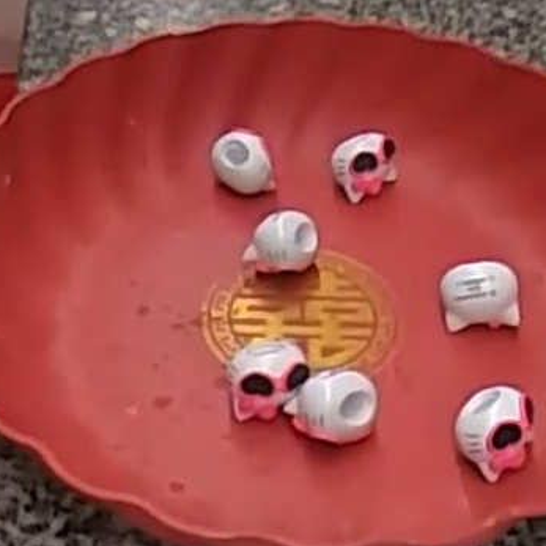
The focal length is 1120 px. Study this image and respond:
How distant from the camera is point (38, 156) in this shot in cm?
41.8

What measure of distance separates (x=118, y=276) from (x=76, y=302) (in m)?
0.019

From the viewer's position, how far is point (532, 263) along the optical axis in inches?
16.51

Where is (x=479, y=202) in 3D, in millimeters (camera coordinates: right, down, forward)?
(80, -28, 440)

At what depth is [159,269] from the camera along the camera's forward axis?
1.349ft

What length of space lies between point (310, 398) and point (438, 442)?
0.044m

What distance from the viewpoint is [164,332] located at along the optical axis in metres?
0.392

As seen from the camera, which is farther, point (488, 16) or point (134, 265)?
point (488, 16)

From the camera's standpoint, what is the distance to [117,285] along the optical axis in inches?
15.98

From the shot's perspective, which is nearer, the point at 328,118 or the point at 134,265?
the point at 134,265

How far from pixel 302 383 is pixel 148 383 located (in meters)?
0.056

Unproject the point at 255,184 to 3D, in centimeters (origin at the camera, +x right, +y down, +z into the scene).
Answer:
(-0.7, -3.5, 44.6)

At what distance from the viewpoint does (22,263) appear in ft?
1.307

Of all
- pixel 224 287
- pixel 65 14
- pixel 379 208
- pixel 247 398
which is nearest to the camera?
pixel 247 398

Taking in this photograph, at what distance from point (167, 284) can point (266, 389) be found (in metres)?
0.074

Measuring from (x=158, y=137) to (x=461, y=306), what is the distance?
14.6cm

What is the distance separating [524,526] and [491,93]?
0.183 metres

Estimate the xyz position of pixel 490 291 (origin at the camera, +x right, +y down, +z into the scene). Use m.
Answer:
(0.074, 0.006, 0.385)

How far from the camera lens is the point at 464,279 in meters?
0.386

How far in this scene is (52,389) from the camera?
370 mm

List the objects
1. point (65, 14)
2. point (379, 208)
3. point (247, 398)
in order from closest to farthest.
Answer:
point (247, 398), point (379, 208), point (65, 14)

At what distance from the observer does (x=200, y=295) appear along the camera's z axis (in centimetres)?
40.3

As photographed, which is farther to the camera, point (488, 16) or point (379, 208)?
point (488, 16)
